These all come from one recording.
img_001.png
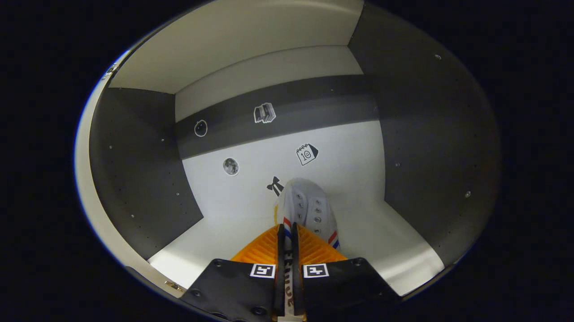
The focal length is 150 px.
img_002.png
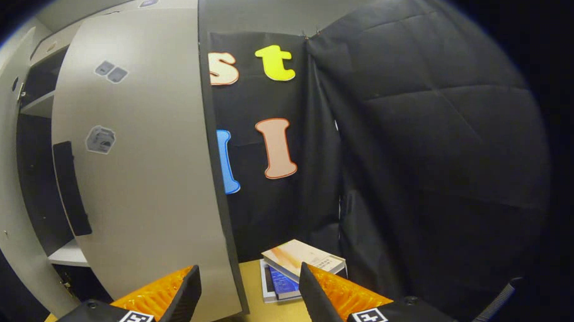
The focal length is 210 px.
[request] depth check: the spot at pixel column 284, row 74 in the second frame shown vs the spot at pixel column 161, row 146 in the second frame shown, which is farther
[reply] The spot at pixel column 284, row 74 in the second frame shown.
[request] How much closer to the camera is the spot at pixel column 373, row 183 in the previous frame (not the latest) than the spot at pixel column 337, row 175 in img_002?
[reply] 693 millimeters.
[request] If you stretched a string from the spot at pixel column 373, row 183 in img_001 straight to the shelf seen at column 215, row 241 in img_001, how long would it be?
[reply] About 361 millimeters.
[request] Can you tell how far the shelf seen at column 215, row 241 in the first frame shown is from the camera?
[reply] About 225 millimeters.
